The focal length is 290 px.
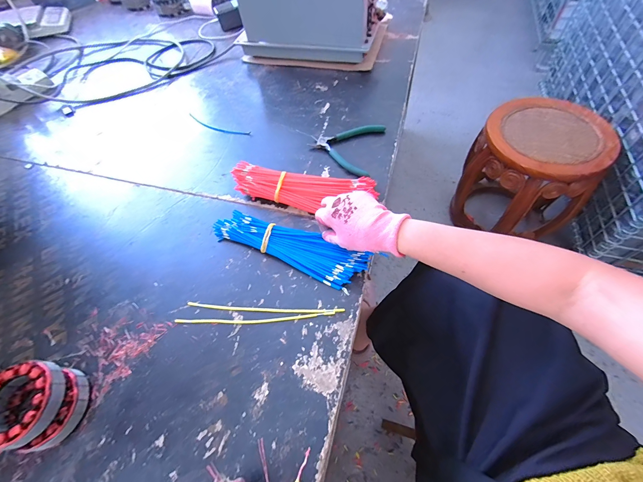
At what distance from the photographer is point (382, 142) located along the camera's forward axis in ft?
1.855

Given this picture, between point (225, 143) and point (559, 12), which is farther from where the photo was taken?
point (559, 12)

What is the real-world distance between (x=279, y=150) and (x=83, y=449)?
0.530m

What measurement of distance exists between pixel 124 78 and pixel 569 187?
119.4 centimetres

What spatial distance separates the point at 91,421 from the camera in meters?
0.363

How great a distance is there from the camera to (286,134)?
0.598 metres

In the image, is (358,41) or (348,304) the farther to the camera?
(358,41)

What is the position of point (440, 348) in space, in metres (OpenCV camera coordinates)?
(0.195, 0.175, 0.473)

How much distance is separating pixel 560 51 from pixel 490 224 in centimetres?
74.0

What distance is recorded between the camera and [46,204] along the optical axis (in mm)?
555

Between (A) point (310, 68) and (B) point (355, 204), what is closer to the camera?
(B) point (355, 204)

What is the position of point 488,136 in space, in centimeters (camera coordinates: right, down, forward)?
(46.7, -29.3, 81.1)

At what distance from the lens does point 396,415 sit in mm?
807

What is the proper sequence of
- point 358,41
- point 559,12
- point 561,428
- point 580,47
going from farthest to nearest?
point 559,12
point 580,47
point 358,41
point 561,428

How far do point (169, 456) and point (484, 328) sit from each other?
418mm

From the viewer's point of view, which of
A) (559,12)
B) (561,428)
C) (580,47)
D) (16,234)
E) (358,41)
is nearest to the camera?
(561,428)

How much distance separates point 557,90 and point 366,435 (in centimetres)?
139.6

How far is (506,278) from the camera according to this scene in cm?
30.5

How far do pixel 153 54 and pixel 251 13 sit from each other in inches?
13.83

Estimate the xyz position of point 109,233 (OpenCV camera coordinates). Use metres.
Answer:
(-0.375, -0.012, 0.511)

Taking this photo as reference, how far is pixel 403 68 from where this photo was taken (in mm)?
677

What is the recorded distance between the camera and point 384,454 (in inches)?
30.08

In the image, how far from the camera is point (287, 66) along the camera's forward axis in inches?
28.76
